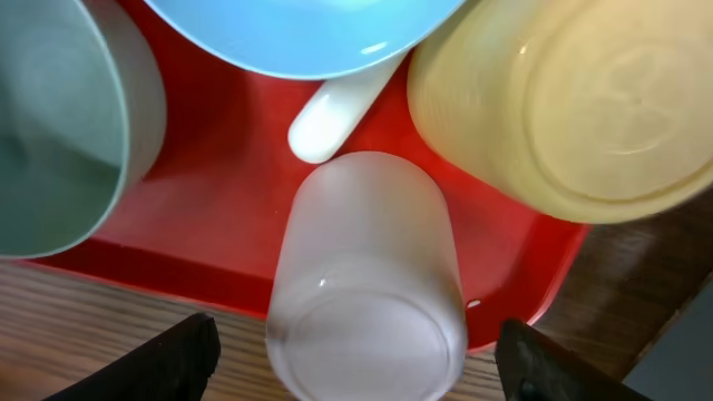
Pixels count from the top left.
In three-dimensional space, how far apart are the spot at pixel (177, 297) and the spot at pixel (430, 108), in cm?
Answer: Straight line: 15.3cm.
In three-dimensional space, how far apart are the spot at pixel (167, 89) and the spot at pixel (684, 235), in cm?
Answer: Straight line: 25.1cm.
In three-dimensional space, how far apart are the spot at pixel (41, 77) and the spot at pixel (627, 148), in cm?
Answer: Straight line: 22.4cm.
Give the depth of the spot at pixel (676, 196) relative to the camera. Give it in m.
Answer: The camera is 0.080m from the spot at pixel (676, 196).
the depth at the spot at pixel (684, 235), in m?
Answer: The camera is 0.171m from the spot at pixel (684, 235).
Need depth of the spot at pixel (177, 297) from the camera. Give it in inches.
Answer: I'd say 7.2in.
